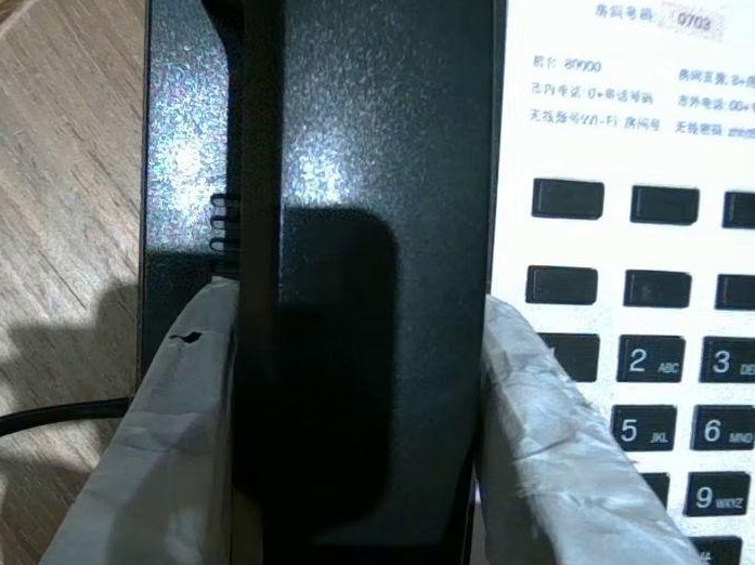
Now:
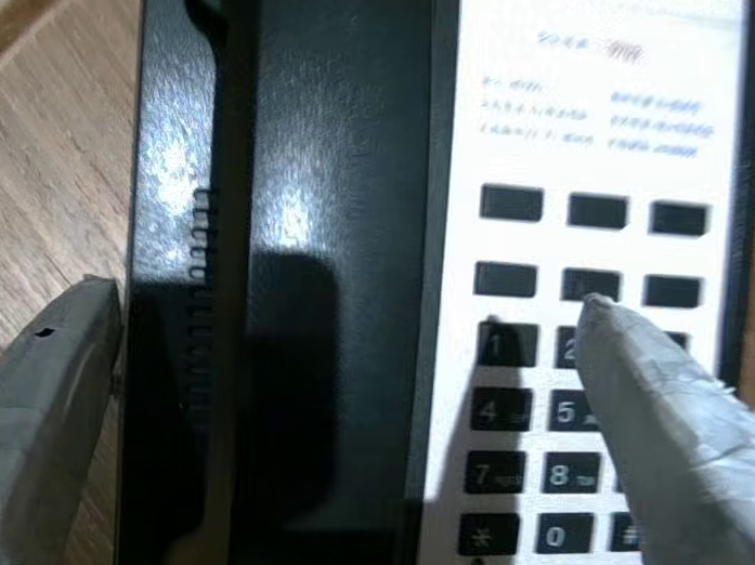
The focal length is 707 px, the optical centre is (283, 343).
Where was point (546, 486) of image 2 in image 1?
hidden
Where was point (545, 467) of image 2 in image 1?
hidden
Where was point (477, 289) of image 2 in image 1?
[529, 297]
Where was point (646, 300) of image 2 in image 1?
[717, 303]
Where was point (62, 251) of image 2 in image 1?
[57, 248]
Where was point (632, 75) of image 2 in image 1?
[702, 49]
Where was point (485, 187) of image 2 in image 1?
[538, 183]
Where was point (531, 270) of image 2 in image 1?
[590, 273]
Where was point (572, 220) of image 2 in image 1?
[636, 216]
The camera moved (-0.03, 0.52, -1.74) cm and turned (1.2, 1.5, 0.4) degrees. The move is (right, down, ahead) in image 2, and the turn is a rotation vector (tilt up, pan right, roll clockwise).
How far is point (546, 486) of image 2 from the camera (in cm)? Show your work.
Same point in image 1: hidden, so can't triangulate
Estimated depth ≈ 17.0 cm
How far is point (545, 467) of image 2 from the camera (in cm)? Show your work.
Same point in image 1: hidden, so can't triangulate
Estimated depth ≈ 16.9 cm
